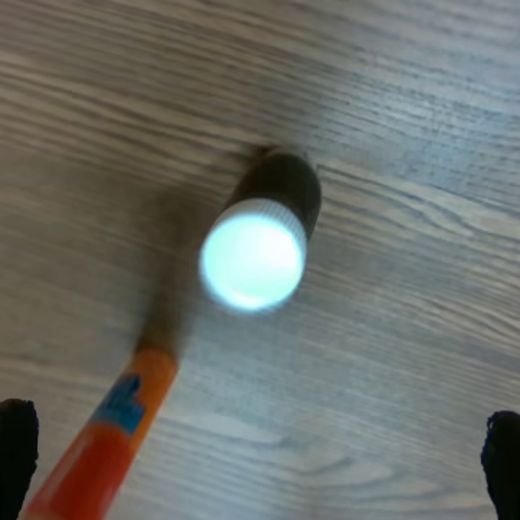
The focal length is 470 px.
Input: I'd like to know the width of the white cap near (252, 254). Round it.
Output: 3 cm
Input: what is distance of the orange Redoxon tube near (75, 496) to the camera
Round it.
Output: 18 cm
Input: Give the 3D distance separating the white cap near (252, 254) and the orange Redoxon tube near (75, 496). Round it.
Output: 12 cm
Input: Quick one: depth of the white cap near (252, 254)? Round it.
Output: 14 cm
